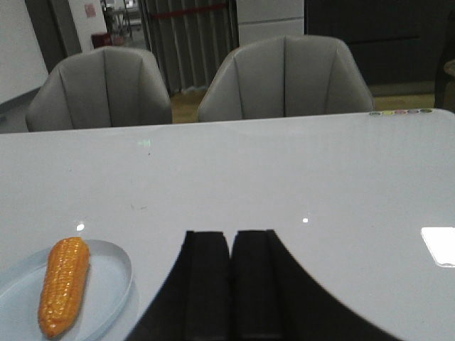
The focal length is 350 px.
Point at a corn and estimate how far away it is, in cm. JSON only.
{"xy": [62, 293], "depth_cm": 37.3}
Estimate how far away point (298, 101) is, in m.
1.004
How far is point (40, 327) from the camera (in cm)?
35.4
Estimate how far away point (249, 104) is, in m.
1.022
